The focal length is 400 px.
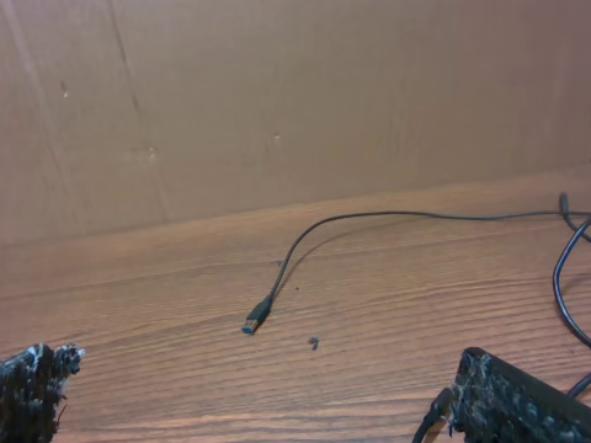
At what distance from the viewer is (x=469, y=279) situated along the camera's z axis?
0.413 m

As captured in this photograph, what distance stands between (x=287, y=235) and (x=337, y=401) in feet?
0.897

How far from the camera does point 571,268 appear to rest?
408 mm

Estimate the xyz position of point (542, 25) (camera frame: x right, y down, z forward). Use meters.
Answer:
(0.325, -0.261, 0.551)

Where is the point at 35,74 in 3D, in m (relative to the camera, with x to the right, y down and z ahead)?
(-0.369, -0.209, 0.533)

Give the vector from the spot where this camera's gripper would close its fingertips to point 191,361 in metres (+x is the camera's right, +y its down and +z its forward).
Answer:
(-0.086, 0.091, 0.258)

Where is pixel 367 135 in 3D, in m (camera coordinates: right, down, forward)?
(0.105, -0.126, 0.598)

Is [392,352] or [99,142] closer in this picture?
[392,352]

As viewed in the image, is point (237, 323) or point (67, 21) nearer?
point (237, 323)

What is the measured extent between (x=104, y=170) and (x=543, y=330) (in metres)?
0.585

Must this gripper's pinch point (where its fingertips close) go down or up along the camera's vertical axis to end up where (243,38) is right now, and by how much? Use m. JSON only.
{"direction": "up", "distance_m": 0.282}

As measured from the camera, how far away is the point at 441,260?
45.0 centimetres

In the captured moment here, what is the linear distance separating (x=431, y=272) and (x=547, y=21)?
1.276ft

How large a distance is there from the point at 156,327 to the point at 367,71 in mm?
429

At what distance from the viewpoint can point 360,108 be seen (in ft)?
1.908

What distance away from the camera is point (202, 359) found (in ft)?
1.159

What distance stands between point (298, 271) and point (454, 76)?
1.165ft

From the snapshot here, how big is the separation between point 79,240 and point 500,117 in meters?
0.671

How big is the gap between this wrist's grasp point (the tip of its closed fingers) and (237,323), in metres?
0.310

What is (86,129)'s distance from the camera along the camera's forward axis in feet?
1.871

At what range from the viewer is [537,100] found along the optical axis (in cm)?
59.2

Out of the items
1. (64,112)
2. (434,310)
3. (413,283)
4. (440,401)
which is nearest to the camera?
(440,401)

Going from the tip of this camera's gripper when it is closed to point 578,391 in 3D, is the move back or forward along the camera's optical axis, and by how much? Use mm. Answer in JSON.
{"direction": "forward", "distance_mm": 191}

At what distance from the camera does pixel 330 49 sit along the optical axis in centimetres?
54.7

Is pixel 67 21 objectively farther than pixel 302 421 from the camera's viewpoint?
Yes

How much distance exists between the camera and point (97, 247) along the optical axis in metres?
0.584

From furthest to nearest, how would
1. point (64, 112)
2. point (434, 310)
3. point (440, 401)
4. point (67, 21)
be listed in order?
point (64, 112)
point (67, 21)
point (434, 310)
point (440, 401)
